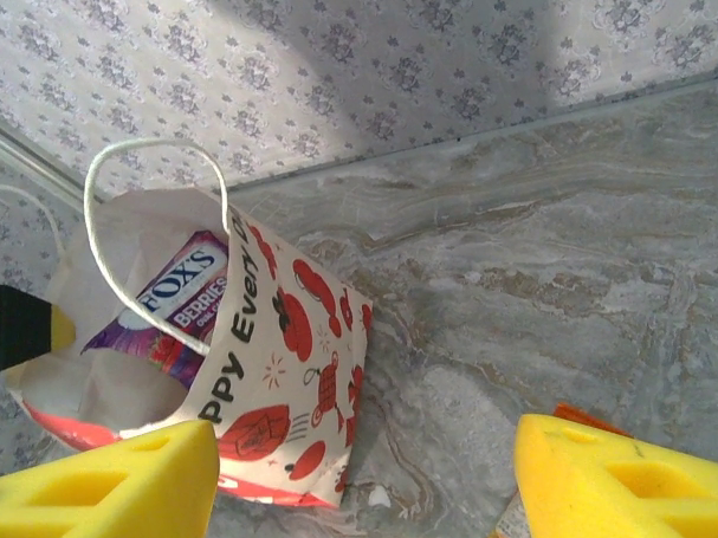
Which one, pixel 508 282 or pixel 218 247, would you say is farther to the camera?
pixel 508 282

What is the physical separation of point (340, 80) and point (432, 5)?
0.140m

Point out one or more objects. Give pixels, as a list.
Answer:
- thin white string handle (90,206)

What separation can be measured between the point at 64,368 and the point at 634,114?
1.934 ft

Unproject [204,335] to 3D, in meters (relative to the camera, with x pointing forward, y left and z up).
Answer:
(0.328, 0.110, -0.047)

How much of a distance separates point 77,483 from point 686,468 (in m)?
0.092

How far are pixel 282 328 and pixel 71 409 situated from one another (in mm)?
131

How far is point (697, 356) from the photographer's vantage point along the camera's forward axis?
1.209ft

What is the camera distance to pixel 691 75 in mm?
498

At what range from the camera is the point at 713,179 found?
430mm

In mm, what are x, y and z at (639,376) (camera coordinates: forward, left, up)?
(379, -232, -89)

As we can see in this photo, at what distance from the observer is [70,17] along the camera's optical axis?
0.522m

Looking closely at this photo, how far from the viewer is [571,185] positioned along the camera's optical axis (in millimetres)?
491

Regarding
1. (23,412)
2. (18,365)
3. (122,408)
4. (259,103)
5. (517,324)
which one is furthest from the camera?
(23,412)

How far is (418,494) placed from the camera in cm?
40.7

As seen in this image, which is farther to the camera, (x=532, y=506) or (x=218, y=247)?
(x=218, y=247)

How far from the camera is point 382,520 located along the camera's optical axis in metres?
0.409

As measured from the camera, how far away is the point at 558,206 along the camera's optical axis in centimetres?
48.6
